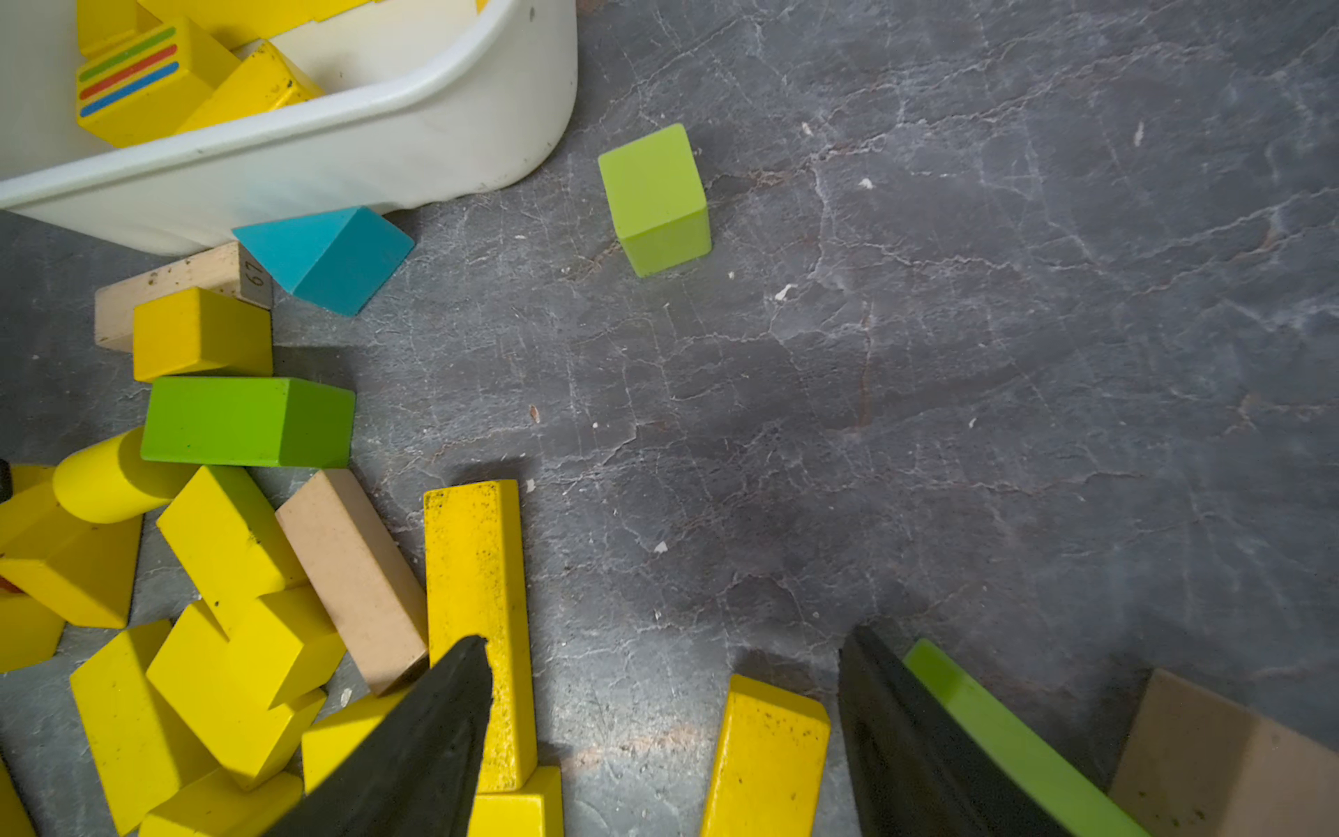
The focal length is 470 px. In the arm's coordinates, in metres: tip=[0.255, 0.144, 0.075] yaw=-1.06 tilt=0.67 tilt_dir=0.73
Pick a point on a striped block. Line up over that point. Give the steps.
Striped block: at (145, 79)
Going straight down, the gripper lands at: (695, 604)
Gap right in the image ≈ -0.226 m
Gap up in the image ≈ 0.192 m
Image right, in the arm's axes = (cos(yaw), sin(yaw)) = (cos(-1.06), sin(-1.06)) = (0.489, -0.872)
Image up, in the arm's axes = (-sin(yaw), cos(yaw)) = (0.872, 0.489)
Move = gap right * image right + gap up * image up = -0.226 * (0.489, -0.872) + 0.192 * (0.872, 0.489) = (0.057, 0.291) m
Target = tip + move = (0.255, 0.144) + (0.057, 0.291) = (0.312, 0.435) m
Distance to move = sqrt(0.057^2 + 0.291^2) = 0.297 m
Already lined up (within 0.02 m)? 0.297 >= 0.02, so no
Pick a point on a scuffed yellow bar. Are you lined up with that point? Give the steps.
Scuffed yellow bar: at (768, 761)
Going straight down, the gripper lands at: (695, 604)
Gap right in the image ≈ 0.022 m
Gap up in the image ≈ -0.038 m
Image right, in the arm's axes = (cos(yaw), sin(yaw)) = (cos(-1.06), sin(-1.06)) = (0.489, -0.872)
Image up, in the arm's axes = (-sin(yaw), cos(yaw)) = (0.872, 0.489)
Move = gap right * image right + gap up * image up = 0.022 * (0.489, -0.872) + (-0.038) * (0.872, 0.489) = (-0.022, -0.038) m
Target = tip + move = (0.255, 0.144) + (-0.022, -0.038) = (0.233, 0.106) m
Distance to move = sqrt((-0.022)^2 + (-0.038)^2) = 0.044 m
Lined up (within 0.02 m)? 0.044 >= 0.02, so no
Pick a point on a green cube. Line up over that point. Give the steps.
Green cube: at (656, 199)
Going straight down, the gripper lands at: (695, 604)
Gap right in the image ≈ -0.007 m
Gap up in the image ≈ 0.120 m
Image right, in the arm's axes = (cos(yaw), sin(yaw)) = (cos(-1.06), sin(-1.06)) = (0.489, -0.872)
Image up, in the arm's axes = (-sin(yaw), cos(yaw)) = (0.872, 0.489)
Move = gap right * image right + gap up * image up = -0.007 * (0.489, -0.872) + 0.120 * (0.872, 0.489) = (0.101, 0.065) m
Target = tip + move = (0.255, 0.144) + (0.101, 0.065) = (0.356, 0.209) m
Distance to move = sqrt(0.101^2 + 0.065^2) = 0.120 m
Already lined up (within 0.02 m)? 0.120 >= 0.02, so no
